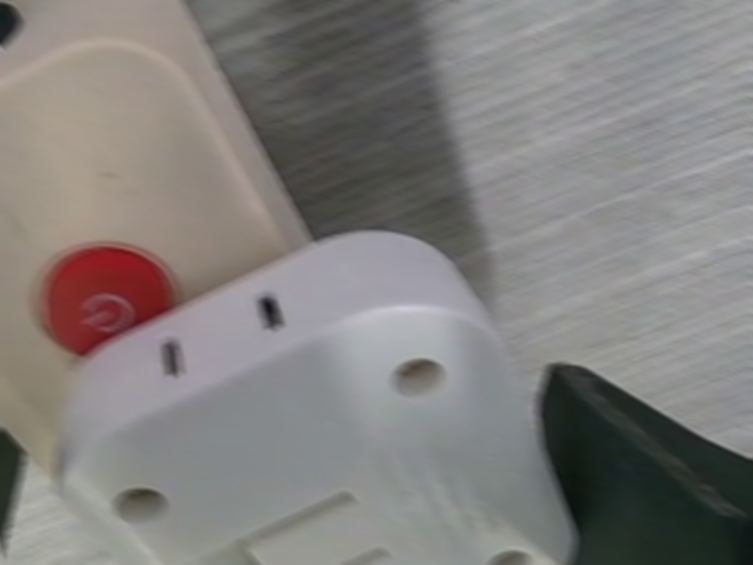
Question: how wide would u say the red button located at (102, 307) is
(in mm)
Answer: 16

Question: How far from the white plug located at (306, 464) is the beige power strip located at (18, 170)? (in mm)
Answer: 46

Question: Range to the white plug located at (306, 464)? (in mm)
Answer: 109

